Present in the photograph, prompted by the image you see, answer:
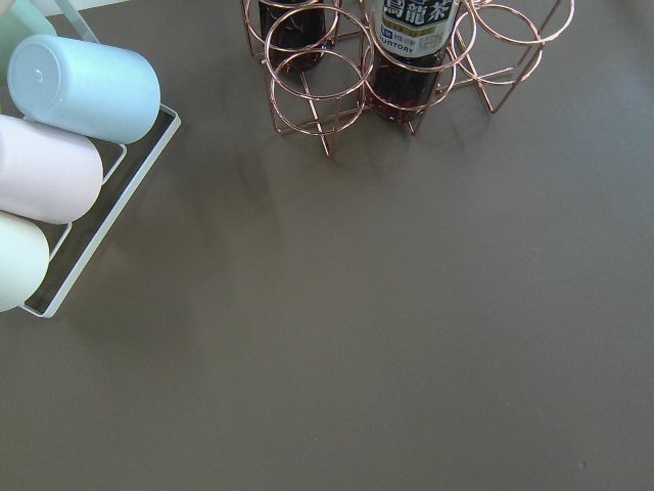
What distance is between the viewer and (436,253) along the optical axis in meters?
0.460

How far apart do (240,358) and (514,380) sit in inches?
9.84

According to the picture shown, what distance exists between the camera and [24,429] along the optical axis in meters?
0.412

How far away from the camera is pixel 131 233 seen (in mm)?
456

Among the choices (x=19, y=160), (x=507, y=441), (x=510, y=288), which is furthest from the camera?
(x=510, y=288)

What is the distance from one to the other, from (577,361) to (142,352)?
0.399 metres

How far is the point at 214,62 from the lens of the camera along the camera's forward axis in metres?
0.502

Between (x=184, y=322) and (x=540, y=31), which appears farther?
(x=540, y=31)

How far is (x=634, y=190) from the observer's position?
48.0cm

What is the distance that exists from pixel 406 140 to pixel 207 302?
0.833 feet

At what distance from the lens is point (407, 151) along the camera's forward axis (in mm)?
484

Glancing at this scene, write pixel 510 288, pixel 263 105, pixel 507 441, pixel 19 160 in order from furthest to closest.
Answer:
pixel 263 105, pixel 510 288, pixel 507 441, pixel 19 160

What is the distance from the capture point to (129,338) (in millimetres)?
433

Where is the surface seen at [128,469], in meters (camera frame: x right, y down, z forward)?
(-0.171, 0.189, 0.407)

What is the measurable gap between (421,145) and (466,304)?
0.166 metres

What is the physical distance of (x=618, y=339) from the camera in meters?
0.444

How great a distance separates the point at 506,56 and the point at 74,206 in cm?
45.0

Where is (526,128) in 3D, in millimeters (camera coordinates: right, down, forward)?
(207, -125, 494)

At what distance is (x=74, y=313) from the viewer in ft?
1.433

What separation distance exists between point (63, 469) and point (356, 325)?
11.05 inches

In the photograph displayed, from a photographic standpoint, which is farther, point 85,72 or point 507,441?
point 507,441

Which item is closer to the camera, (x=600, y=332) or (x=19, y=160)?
(x=19, y=160)

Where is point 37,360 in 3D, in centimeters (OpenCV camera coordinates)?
(-26.1, 10.1, 42.6)
